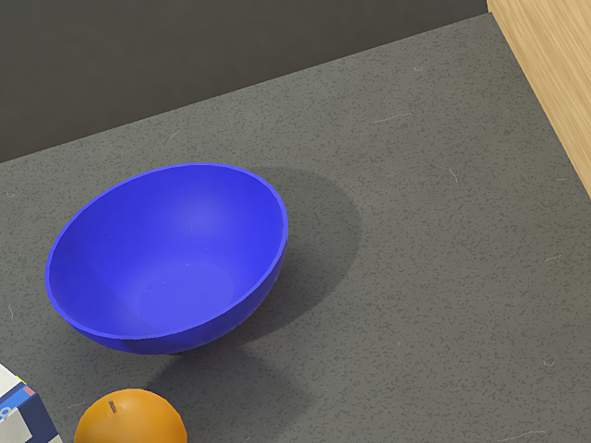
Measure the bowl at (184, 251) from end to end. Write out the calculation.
Actual size ≈ 16.2 cm
Edge pixels: (60, 314), (282, 203)
Size in the image = √((282 − 60)² + (314 − 203)²) = 248 px
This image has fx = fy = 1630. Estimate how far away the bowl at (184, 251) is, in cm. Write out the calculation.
Distance = focal length × actual size / size in the image = 1630 × 16.2 / 248 = 106.5 cm
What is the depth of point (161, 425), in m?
0.96
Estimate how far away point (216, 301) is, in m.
1.09
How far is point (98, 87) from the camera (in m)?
1.39
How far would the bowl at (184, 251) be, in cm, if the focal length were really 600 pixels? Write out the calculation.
Distance = focal length × actual size / size in the image = 600 × 16.2 / 248 = 39.2 cm
